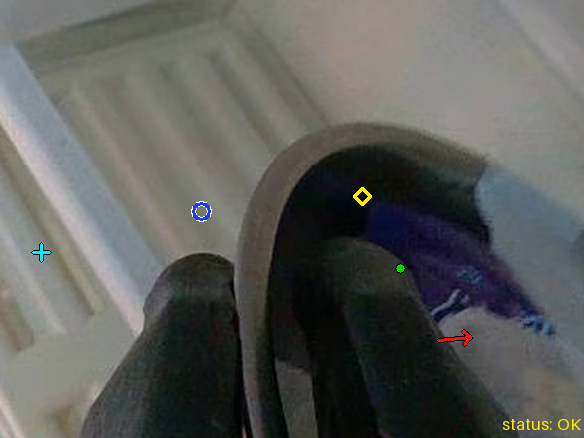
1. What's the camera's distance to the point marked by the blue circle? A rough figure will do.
311 millimeters
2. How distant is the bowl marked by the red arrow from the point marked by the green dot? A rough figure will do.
46 millimeters
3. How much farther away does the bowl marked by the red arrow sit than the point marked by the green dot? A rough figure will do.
39 millimeters
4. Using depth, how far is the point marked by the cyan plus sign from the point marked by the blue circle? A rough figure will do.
83 millimeters
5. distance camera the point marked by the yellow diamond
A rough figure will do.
129 millimeters
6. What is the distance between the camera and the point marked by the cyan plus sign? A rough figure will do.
259 millimeters
